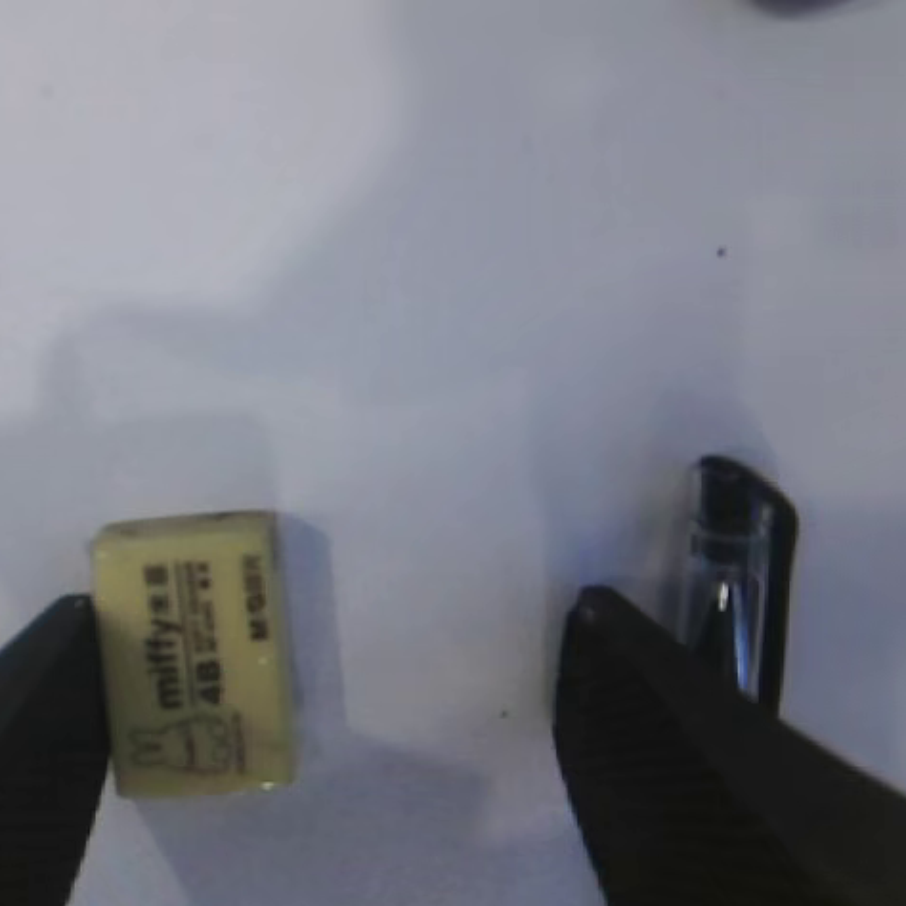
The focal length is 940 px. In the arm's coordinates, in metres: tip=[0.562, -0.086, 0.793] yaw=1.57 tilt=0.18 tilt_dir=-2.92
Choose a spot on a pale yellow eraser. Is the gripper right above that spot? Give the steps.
Pale yellow eraser: at (188, 591)
Where the gripper would land: (329, 618)
Gap right in the image ~ -0.016 m
Gap up in the image ~ 0.009 m
Image right, in the arm's axes = (cos(yaw), sin(yaw)) = (cos(1.57), sin(1.57)) = (0.001, 1.000)
Image up, in the arm's axes = (-sin(yaw), cos(yaw)) = (-1.000, 0.001)
Move = gap right * image right + gap up * image up = -0.016 * (0.001, 1.000) + 0.009 * (-1.000, 0.001) = (-0.009, -0.016) m
Target = tip + move = (0.562, -0.086) + (-0.009, -0.016) = (0.553, -0.102) m
Length of the move = sqrt((-0.009)**2 + (-0.016)**2) = 0.018 m
Lined up (within 0.02 m)? 0.018 < 0.02, so yes
